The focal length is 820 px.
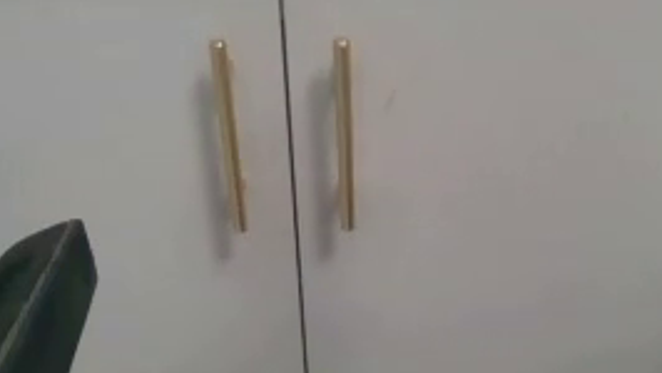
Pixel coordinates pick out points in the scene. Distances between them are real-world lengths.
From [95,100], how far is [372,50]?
19.5 cm

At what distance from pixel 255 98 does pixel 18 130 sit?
17.2 cm

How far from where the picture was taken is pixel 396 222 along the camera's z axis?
0.63 metres

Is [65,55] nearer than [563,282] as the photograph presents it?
Yes

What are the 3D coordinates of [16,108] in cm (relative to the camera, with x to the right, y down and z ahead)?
(-22.2, -5.4, 58.2)

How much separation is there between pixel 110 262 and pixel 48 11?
202 millimetres

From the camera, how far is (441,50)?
56.2cm

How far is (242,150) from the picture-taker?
600mm

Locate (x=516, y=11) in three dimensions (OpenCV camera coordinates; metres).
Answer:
(0.121, -0.113, 0.548)

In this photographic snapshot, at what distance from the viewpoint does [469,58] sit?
565 mm

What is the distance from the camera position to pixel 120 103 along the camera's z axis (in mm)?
579

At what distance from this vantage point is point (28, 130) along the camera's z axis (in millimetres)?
591

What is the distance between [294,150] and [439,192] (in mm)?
114

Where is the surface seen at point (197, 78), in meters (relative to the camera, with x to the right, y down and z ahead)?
(-0.092, -0.073, 0.571)

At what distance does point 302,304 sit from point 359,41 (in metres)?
0.23

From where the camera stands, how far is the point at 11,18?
0.55 meters

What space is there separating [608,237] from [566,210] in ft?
0.15

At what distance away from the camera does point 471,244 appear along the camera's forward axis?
0.65 metres

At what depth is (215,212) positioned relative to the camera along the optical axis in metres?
0.63

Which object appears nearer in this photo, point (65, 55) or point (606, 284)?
point (65, 55)
